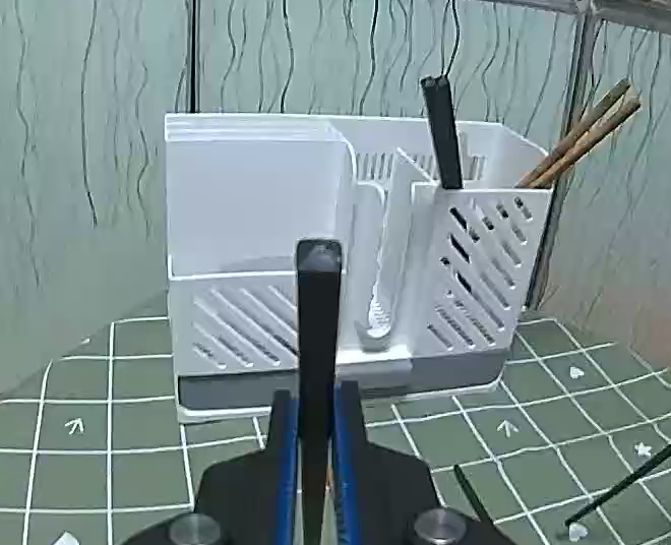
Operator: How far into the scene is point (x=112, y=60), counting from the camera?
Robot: The camera is 0.659 m from point (x=112, y=60).
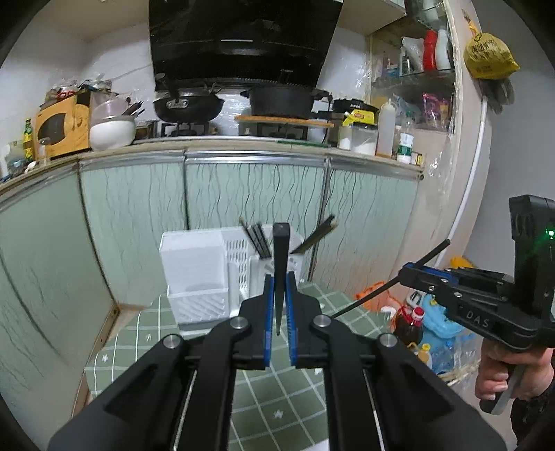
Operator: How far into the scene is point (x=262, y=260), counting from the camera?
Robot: The camera is 0.338 m from point (x=262, y=260).
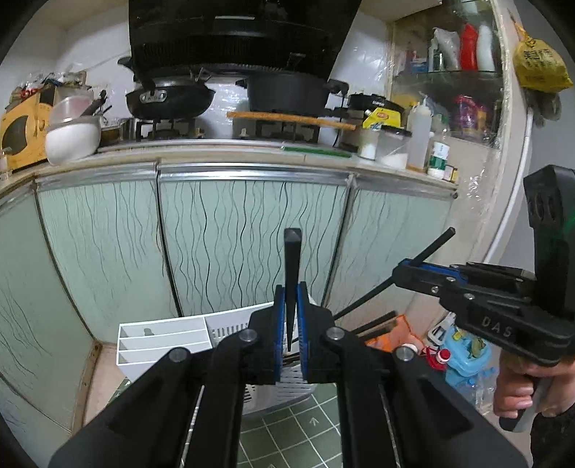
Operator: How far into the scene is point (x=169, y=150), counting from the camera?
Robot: The camera is 0.415 m from point (x=169, y=150).
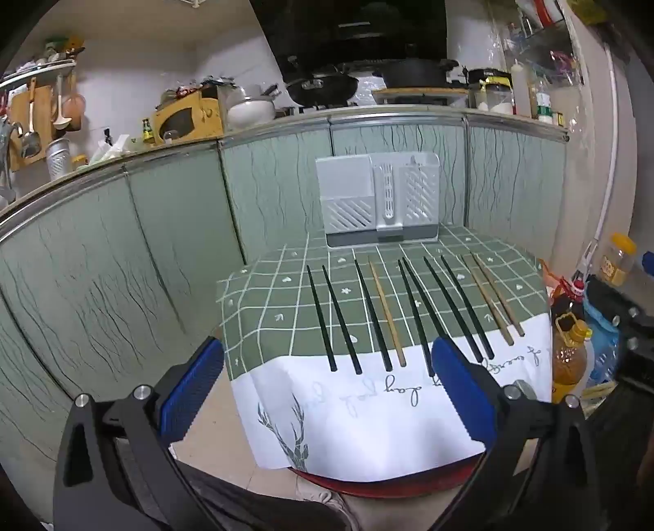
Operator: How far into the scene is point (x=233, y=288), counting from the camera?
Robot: The camera is 0.425 m from point (x=233, y=288).
